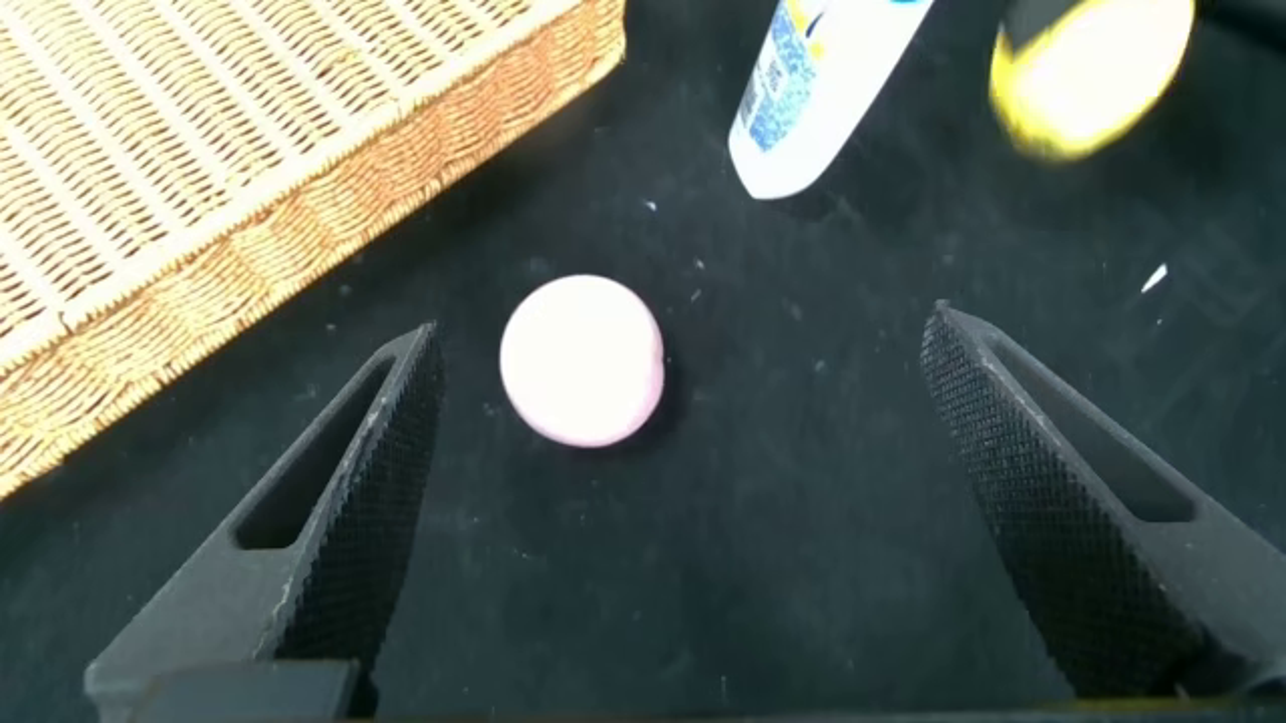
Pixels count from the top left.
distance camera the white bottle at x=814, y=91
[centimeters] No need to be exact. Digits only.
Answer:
25
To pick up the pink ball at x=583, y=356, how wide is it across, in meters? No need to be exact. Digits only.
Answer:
0.06
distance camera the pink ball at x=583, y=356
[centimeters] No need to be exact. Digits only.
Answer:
25
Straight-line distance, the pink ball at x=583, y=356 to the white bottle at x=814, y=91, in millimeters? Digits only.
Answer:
134
